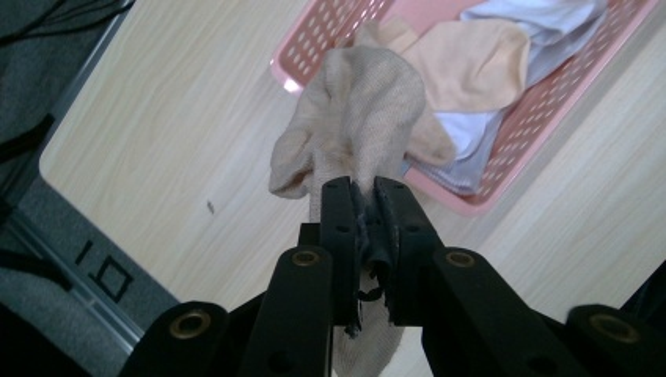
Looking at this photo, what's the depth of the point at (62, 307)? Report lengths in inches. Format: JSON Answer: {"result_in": 45.5}
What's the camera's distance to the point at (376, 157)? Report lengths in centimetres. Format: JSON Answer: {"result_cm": 12.1}
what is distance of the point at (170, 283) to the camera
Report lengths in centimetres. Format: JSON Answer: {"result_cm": 39.2}
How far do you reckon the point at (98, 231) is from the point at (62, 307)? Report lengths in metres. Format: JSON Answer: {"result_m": 0.301}
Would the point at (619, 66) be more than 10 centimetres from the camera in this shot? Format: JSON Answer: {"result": true}
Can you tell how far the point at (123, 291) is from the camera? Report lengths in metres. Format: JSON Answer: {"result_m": 1.114}
